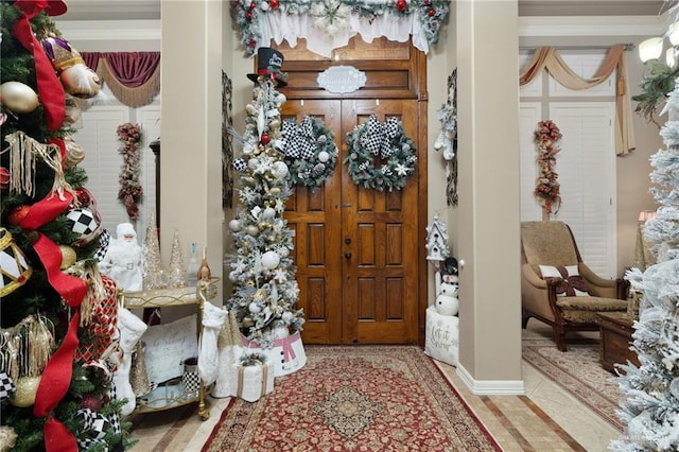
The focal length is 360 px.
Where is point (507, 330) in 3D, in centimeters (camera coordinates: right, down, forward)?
(122, 76, 264)

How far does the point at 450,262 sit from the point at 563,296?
1.39 meters

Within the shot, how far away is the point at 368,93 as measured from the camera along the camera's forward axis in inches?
148

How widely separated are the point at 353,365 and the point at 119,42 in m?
4.64

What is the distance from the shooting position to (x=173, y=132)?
2748mm

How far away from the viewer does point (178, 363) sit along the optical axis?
2344 millimetres

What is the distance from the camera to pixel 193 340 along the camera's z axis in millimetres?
2469

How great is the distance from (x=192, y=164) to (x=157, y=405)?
1635mm

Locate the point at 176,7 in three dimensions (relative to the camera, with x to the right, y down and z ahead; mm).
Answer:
(-1227, -1643, 2732)

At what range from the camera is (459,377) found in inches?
114

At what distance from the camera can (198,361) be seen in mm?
2291

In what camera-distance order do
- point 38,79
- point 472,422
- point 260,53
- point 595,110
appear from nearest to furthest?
1. point 38,79
2. point 472,422
3. point 260,53
4. point 595,110

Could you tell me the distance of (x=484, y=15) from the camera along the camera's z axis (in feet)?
8.79

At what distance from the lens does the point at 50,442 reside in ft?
3.30

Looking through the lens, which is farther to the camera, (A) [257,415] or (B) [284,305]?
(B) [284,305]

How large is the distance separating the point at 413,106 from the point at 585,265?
2672 mm

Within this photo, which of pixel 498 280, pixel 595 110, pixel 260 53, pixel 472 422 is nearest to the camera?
pixel 472 422

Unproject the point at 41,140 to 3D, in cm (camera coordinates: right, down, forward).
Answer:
(-90, -26, 109)

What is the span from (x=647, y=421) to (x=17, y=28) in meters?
2.37

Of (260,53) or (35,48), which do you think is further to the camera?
(260,53)

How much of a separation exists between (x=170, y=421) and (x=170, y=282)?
869 mm

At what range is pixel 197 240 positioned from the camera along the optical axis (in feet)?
8.93

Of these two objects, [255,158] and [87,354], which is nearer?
[87,354]
